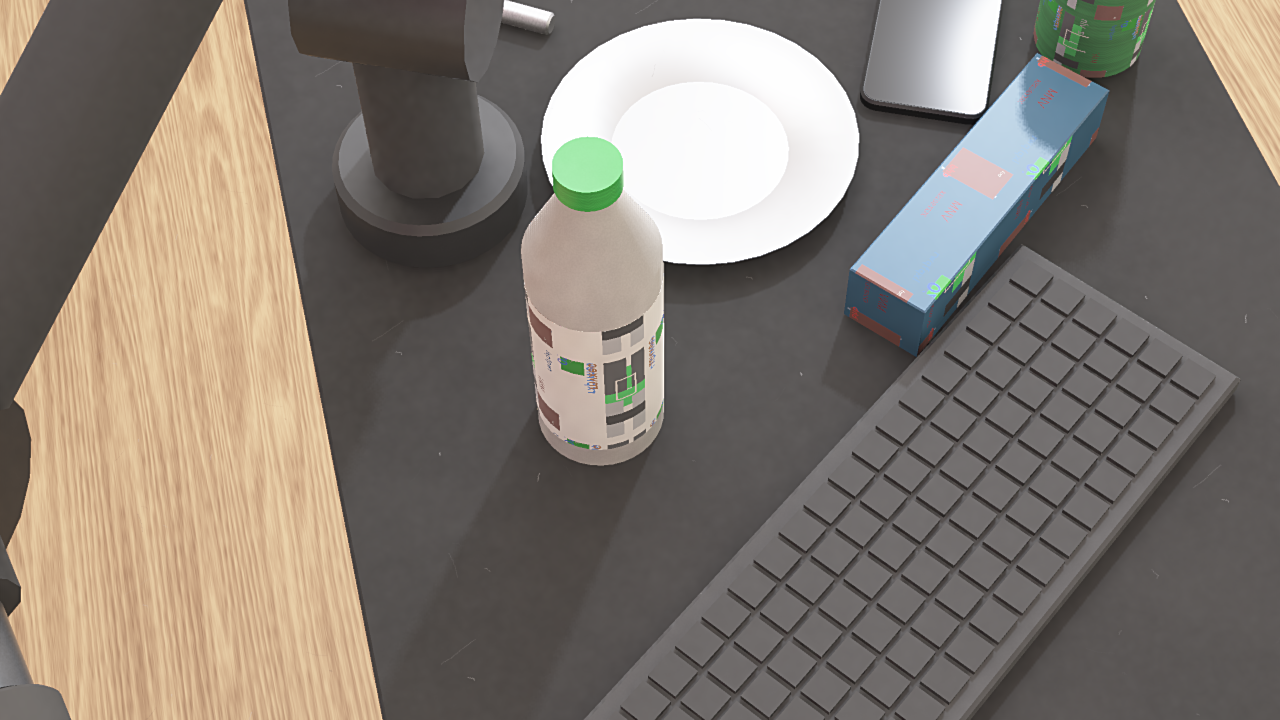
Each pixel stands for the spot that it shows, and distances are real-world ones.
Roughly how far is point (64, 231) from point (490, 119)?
0.316m

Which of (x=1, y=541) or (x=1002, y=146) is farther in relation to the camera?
(x=1002, y=146)

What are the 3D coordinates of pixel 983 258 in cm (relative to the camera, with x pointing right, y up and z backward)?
(17.5, 5.2, -100.1)

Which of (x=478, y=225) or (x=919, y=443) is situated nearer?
(x=919, y=443)

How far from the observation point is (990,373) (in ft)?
3.175

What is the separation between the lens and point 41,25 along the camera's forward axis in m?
0.766

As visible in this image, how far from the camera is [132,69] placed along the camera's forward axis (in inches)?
29.96

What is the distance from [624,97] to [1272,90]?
3.836 feet

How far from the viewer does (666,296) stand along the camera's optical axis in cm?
101.6

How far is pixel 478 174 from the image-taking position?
1.018m

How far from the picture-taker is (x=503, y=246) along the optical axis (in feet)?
3.397

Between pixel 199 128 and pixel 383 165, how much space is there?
1087 mm

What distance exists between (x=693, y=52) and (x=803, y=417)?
238 mm

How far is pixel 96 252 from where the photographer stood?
1940 mm

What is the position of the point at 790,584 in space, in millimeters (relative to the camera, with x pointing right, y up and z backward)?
(69, -103, -905)

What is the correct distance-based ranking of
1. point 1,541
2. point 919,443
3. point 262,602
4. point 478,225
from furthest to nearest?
point 262,602
point 478,225
point 919,443
point 1,541

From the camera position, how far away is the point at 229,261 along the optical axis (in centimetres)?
193.2
